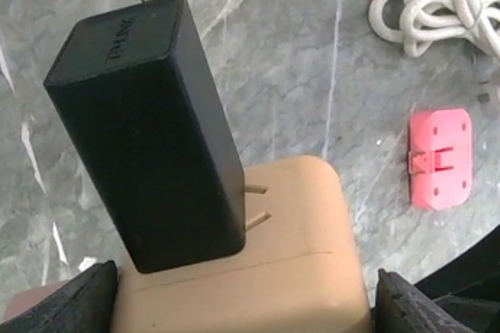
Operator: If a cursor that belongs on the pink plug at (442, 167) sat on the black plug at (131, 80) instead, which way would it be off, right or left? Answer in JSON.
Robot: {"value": "left"}
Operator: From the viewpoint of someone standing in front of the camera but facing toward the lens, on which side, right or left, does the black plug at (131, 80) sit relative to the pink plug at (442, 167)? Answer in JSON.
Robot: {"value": "right"}
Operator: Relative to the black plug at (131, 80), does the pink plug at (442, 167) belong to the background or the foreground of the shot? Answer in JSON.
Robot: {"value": "the background"}
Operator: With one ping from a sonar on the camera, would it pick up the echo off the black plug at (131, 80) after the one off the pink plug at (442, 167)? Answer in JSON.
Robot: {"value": "no"}
